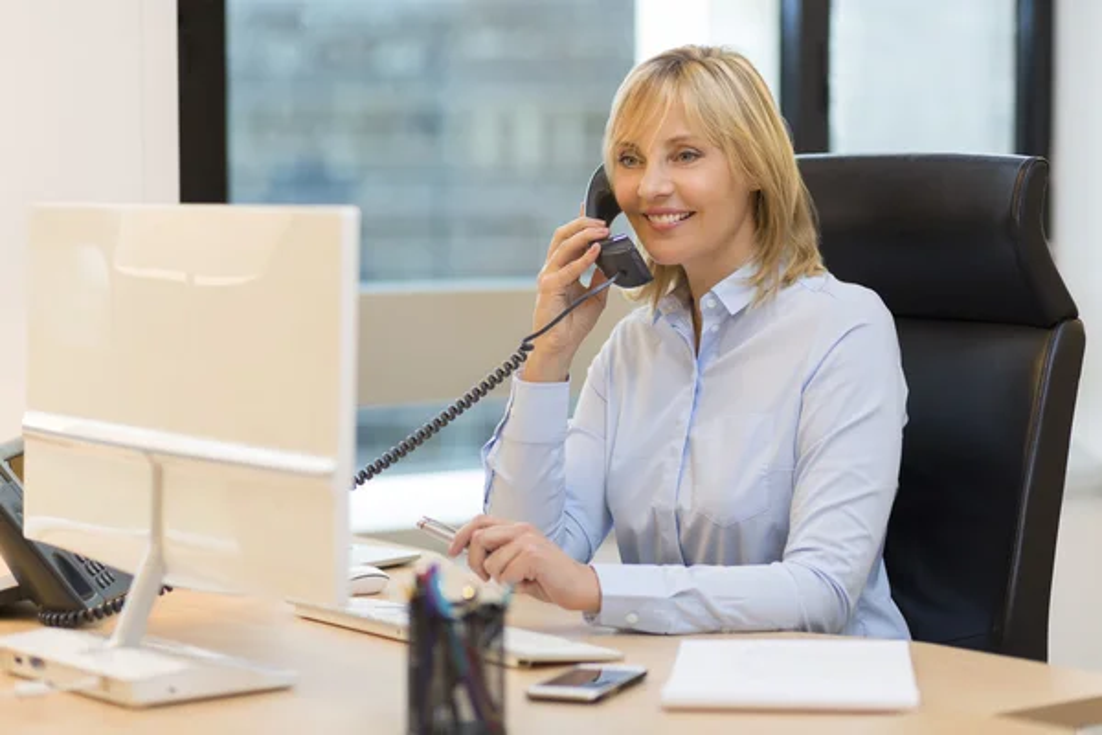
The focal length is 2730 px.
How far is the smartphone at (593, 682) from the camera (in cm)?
229.1
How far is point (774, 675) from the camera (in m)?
2.285
